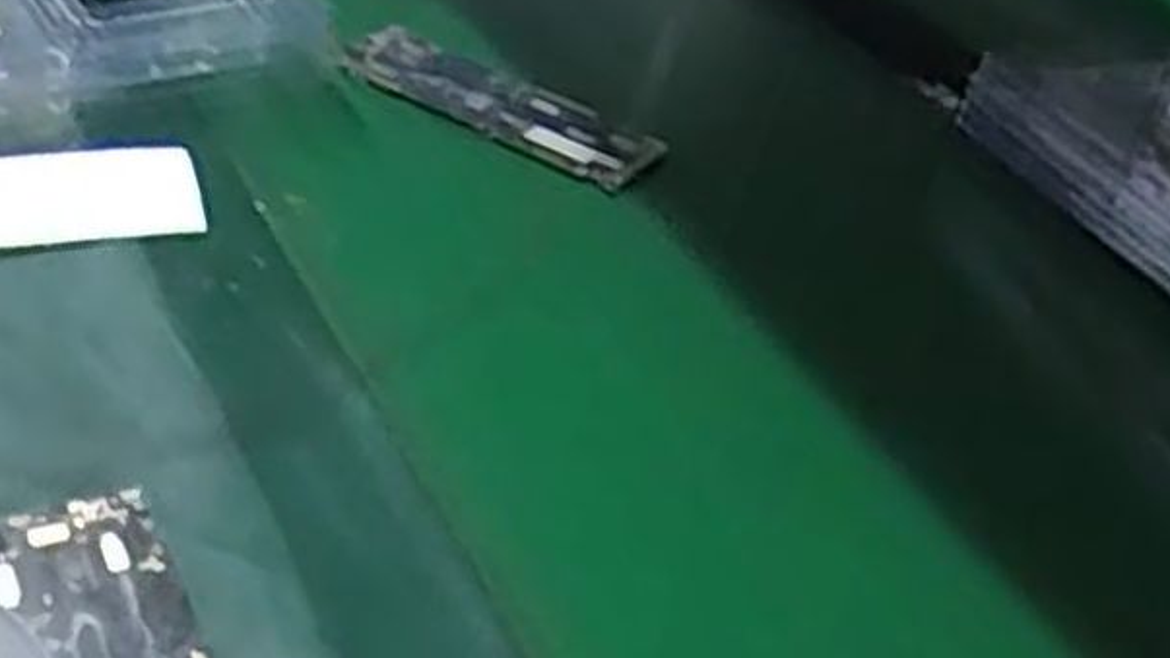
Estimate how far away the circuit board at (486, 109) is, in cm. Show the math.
Edges: (351, 43), (646, 173)
Physical size ≈ 11.8 cm
Apparent size = sqrt((646 - 351)^2 + (173 - 43)^2) = 322 px
Focal length ≈ 1480 px
Depth = focal length * physical size / apparent size = 1480 * 11.8 / 322 = 54.2 cm
